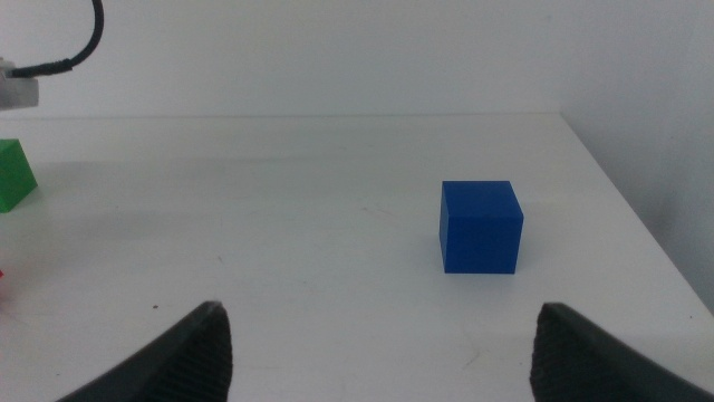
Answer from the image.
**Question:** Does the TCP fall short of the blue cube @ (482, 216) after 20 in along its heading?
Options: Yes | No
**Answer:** No

